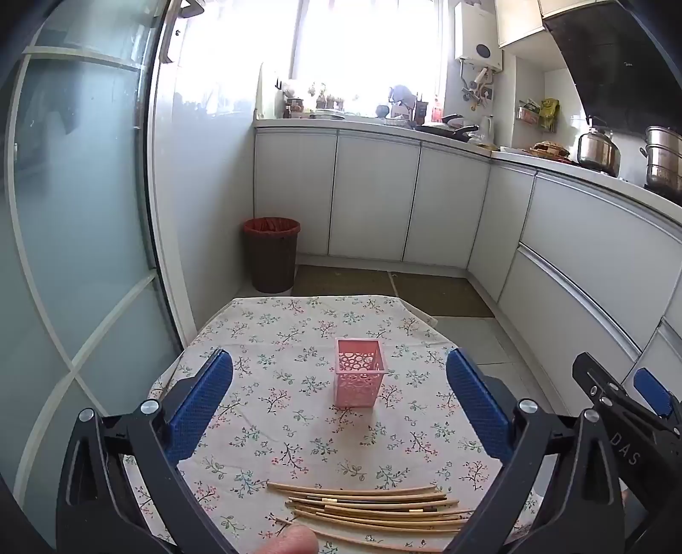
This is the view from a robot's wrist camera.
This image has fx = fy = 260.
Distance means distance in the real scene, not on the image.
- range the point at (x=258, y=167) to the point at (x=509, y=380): 143.3 cm
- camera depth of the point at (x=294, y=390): 43.6 cm
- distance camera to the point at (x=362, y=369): 43.4 cm
